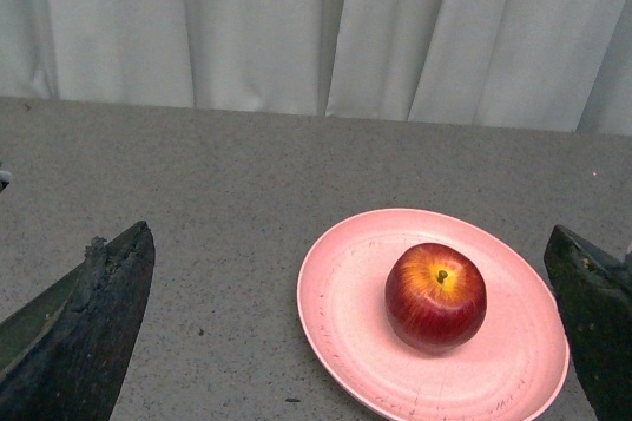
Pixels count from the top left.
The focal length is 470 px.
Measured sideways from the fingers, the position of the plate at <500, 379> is 0.15 m to the right.
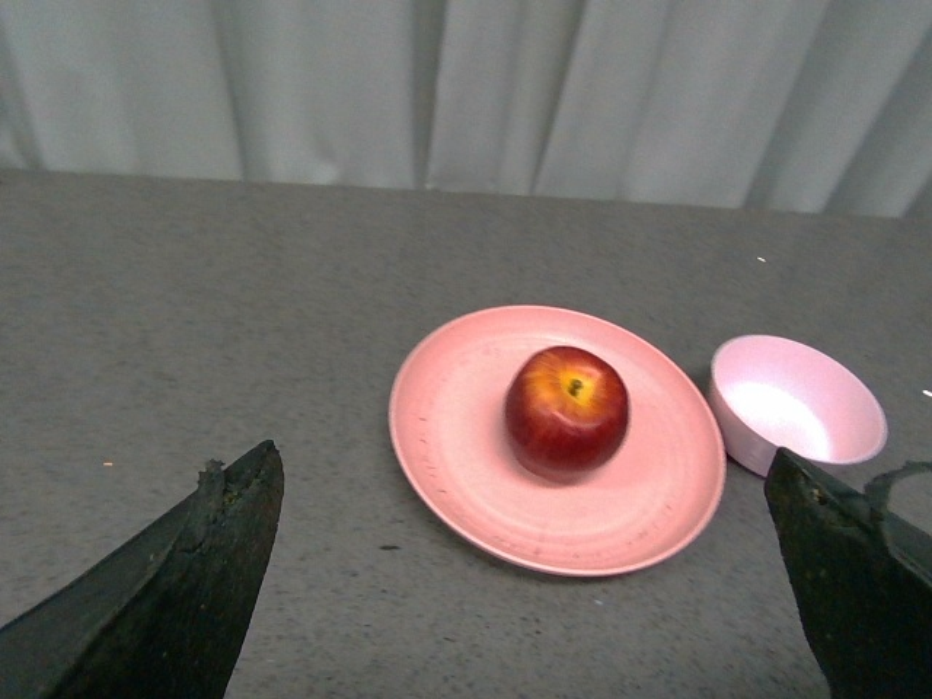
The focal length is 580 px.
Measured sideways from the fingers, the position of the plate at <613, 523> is 0.08 m to the right.
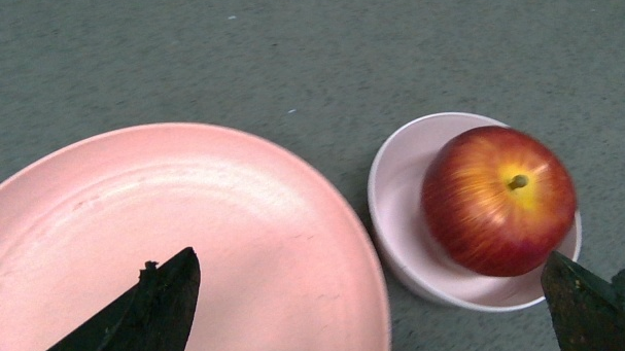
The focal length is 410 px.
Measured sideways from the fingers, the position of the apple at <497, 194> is 0.07 m to the right.
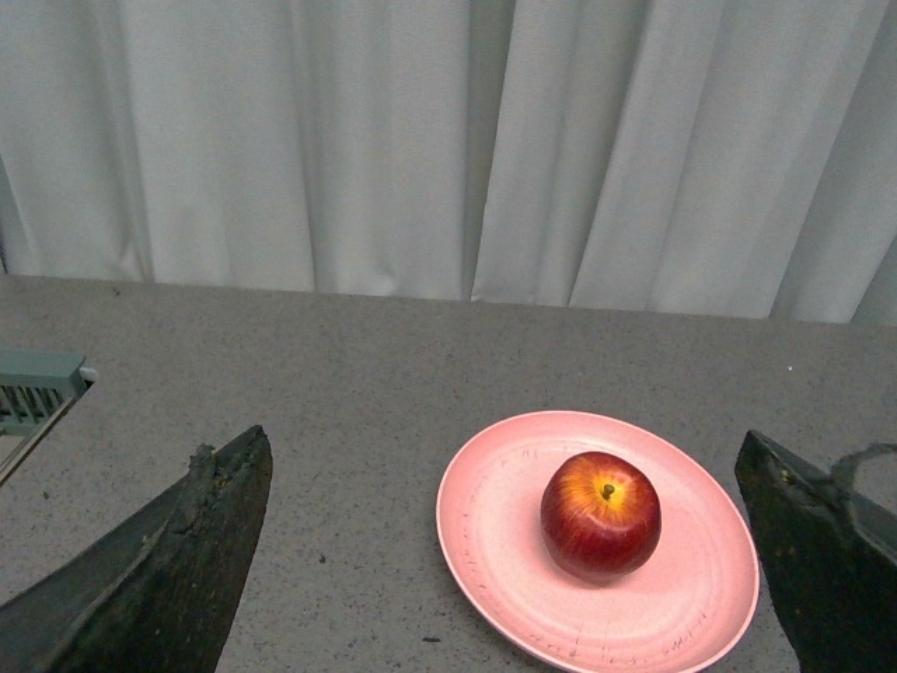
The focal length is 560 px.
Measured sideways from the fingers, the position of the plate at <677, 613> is 0.14 m to the right.
